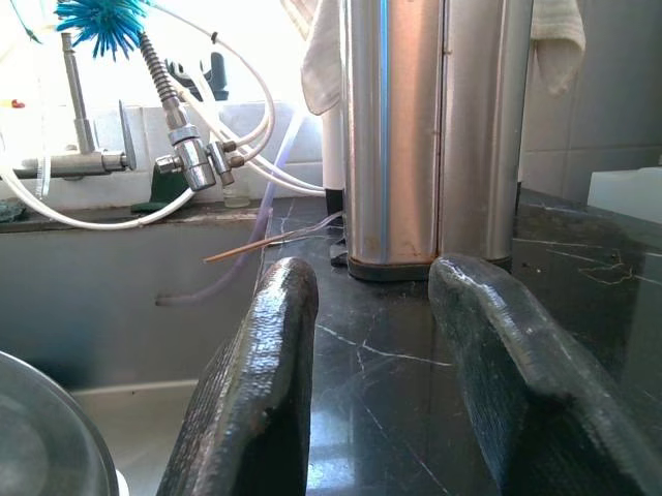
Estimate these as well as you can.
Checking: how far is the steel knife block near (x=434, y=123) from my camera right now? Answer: Around 24.8 cm.
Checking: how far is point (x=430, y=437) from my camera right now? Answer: Around 14.3 cm.
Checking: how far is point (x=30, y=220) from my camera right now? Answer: Around 48.2 cm.
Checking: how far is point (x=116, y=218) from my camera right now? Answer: Around 49.2 cm.
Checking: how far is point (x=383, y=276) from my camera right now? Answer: Around 28.1 cm.
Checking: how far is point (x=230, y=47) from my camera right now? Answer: Around 40.7 cm.
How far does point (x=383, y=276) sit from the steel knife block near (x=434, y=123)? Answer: Around 10.5 cm.
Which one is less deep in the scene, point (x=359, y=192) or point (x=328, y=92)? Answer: Point (x=359, y=192).
